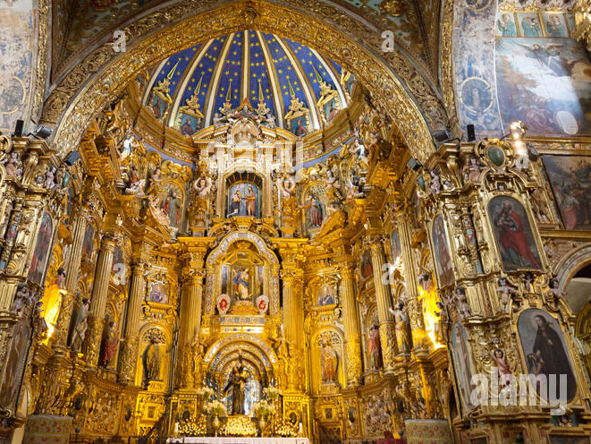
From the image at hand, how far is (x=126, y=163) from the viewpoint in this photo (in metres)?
19.0

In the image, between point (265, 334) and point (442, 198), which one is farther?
point (265, 334)

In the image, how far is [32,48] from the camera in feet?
39.8

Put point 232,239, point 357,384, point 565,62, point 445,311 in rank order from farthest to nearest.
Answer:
point 232,239, point 357,384, point 565,62, point 445,311

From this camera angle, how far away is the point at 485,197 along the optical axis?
445 inches

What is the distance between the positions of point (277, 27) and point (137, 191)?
851cm

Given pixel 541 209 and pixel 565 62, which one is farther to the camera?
pixel 565 62

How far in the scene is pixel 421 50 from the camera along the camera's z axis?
14.1m

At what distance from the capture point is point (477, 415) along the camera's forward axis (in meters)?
9.75

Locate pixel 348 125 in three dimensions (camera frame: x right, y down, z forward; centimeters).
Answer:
(227, -439, 2147)

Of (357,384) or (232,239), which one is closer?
(357,384)

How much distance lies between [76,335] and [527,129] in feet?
48.0

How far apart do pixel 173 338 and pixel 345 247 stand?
805cm

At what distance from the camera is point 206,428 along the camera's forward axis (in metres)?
16.4

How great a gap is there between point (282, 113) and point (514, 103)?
479 inches

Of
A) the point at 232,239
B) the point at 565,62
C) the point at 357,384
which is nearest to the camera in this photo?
the point at 565,62

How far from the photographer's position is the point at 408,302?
15.2m

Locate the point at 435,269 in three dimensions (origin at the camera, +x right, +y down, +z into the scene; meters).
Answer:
(3.38, 1.14, 12.09)

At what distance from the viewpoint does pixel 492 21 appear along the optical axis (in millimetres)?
13528

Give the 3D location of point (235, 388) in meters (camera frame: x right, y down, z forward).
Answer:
(-2.47, 6.50, 18.90)

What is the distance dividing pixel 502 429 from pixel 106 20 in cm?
1453

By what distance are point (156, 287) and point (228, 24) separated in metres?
10.9

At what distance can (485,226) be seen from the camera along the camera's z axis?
11.0 meters
